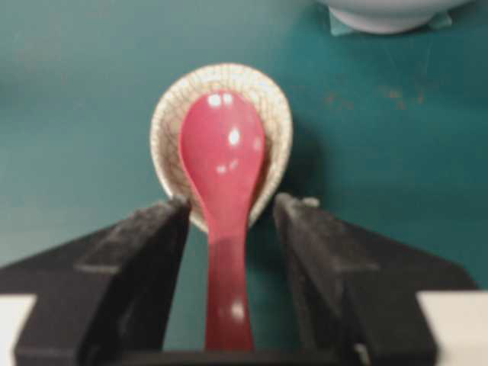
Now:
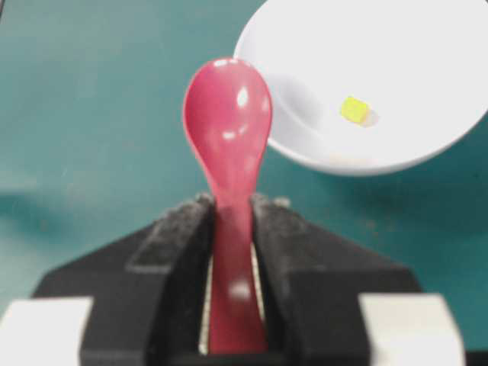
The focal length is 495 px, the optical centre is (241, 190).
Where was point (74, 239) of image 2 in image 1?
[27, 111]
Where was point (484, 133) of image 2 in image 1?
out of view
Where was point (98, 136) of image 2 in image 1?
[70, 12]
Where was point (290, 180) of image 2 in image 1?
[298, 56]
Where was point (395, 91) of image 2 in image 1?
out of view
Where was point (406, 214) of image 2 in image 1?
[439, 92]
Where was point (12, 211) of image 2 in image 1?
out of view
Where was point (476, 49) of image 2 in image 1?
out of view
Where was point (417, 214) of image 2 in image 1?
[452, 92]
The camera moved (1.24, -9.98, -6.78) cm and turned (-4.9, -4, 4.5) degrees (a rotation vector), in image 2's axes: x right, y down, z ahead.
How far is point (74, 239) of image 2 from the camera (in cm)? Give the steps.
In image 1: (27, 111)
Lens distortion: small
With the camera's turn undone = (27, 111) rotated by (4.9, 4, -4.5) degrees = (57, 85)
Parallax in y = 85 - 239 = -154 px
Pixels from centre = 85 - 190 = -105 px
Depth = (focal length * move down - pixels from centre * move ahead) / parallax = (495 * (-9.98) - (-105) * (-6.78)) / (-154) = (-4940.1 - 711.9) / (-154) = -5652 / (-154) = 36.7 cm
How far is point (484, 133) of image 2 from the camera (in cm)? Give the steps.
In image 1: out of view, so can't triangulate
Estimated depth ~ 33.6 cm
